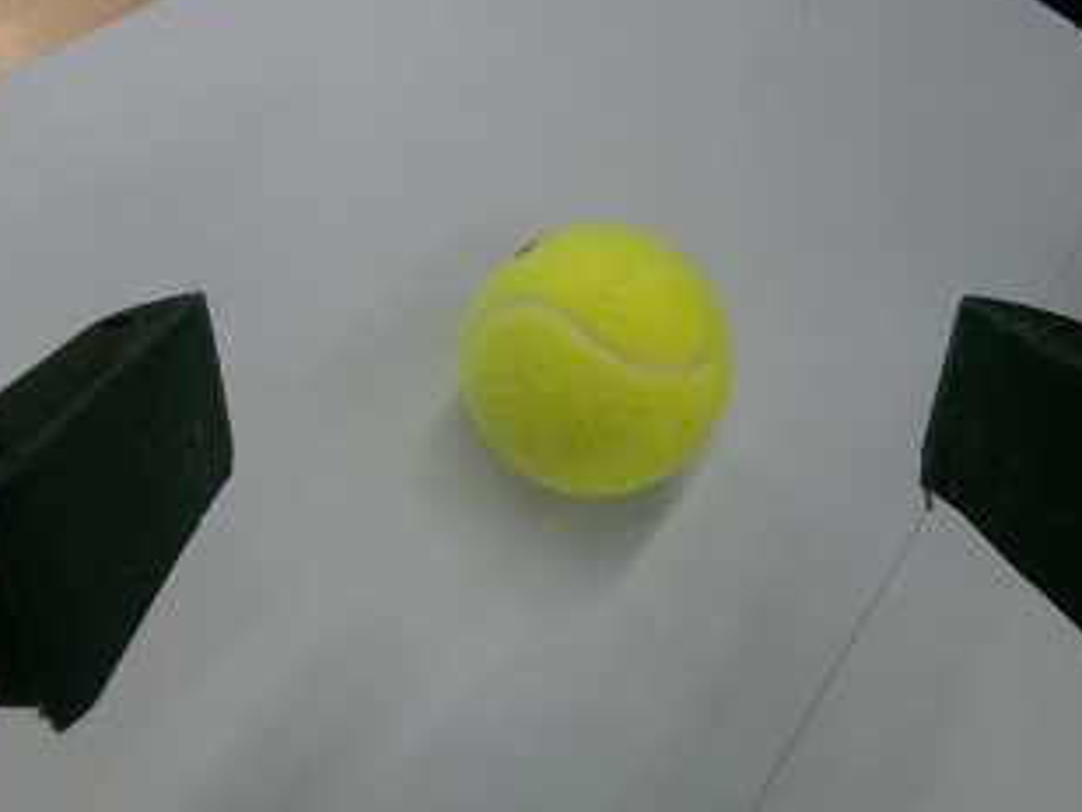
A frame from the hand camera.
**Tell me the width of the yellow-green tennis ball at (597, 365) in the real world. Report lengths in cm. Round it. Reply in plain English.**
A grasp on the yellow-green tennis ball at (597, 365) requires a jaw opening of about 6 cm.

